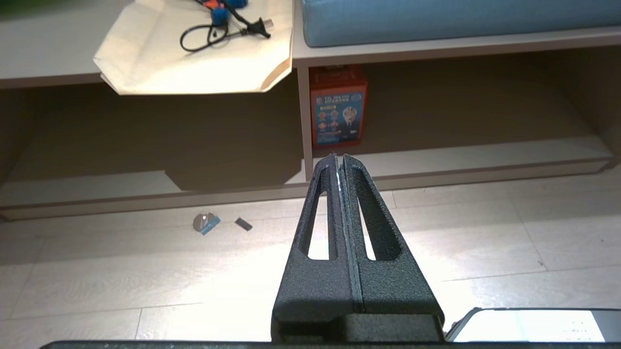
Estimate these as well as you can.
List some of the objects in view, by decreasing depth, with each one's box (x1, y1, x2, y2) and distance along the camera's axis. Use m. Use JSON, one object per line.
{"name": "wooden shelf unit", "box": [0, 0, 621, 219], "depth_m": 0.907}
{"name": "red box", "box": [309, 66, 368, 148], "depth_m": 0.715}
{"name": "black power cable", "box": [180, 0, 271, 53], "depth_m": 0.537}

